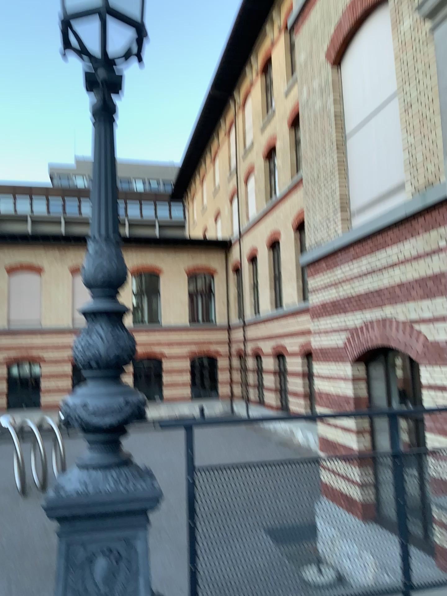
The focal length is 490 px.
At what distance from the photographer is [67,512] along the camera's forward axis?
1990mm

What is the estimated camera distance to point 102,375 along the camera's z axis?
2.19m

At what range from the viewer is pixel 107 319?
2268 millimetres

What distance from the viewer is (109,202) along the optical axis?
2371 millimetres

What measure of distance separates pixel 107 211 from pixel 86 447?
3.55 ft

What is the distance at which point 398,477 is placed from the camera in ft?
8.30

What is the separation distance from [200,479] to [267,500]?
351 mm

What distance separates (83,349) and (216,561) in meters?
1.14

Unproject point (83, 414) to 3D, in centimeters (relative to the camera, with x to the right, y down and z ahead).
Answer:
(-60, 53, 212)

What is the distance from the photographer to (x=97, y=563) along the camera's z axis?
200cm

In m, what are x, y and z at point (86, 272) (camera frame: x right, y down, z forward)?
(-0.65, -0.09, 2.36)

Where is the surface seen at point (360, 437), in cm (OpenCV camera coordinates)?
(72, 76, 255)

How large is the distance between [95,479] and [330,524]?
1.19m

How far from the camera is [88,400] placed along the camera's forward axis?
6.98 feet

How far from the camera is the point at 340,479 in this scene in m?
2.51

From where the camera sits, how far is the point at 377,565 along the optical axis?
243cm
